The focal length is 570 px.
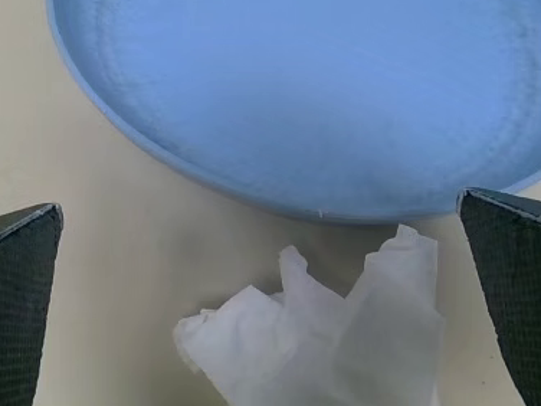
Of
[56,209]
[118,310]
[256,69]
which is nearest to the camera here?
[56,209]

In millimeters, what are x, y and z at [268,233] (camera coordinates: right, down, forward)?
(-1, 9, 175)

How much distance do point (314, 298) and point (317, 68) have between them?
103 millimetres

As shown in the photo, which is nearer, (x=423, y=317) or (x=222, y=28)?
(x=423, y=317)

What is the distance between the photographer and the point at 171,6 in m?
0.211

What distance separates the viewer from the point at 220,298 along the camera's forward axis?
159 millimetres

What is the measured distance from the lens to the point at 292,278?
0.464 ft

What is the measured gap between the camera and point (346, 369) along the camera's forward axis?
0.393 feet

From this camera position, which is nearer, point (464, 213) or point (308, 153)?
point (464, 213)

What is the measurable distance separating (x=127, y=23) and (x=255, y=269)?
104mm

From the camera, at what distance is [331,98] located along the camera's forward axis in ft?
0.663

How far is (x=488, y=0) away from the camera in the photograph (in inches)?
9.30

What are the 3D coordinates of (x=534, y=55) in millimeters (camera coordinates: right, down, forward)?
(96, -54, 217)

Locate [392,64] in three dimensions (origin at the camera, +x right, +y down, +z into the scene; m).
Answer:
(0.045, -0.052, 0.216)

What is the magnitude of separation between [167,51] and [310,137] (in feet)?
0.196

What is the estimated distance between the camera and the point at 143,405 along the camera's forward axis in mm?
140

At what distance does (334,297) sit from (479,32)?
147 millimetres

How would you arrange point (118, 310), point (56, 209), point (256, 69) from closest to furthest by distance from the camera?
point (56, 209)
point (118, 310)
point (256, 69)

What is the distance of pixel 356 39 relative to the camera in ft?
0.719

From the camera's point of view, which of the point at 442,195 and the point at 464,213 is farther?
the point at 442,195

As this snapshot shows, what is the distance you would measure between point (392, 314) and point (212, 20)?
136mm

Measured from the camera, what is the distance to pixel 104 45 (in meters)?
0.193

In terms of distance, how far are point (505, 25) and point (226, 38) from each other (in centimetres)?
10.9
